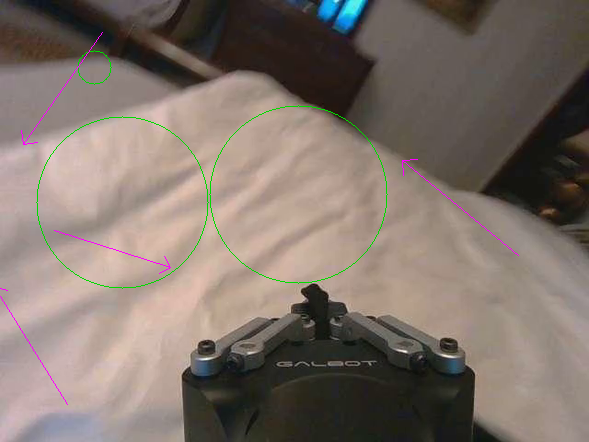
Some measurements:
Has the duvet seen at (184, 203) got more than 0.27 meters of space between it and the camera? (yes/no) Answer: Yes
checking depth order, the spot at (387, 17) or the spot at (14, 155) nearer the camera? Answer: spot at (14, 155)
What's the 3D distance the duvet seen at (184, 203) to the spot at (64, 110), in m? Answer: 0.627
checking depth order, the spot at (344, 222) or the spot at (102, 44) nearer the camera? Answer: spot at (344, 222)
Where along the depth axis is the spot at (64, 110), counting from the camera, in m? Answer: 0.907
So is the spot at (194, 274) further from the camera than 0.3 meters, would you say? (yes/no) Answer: Yes
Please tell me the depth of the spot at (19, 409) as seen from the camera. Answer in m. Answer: 0.241
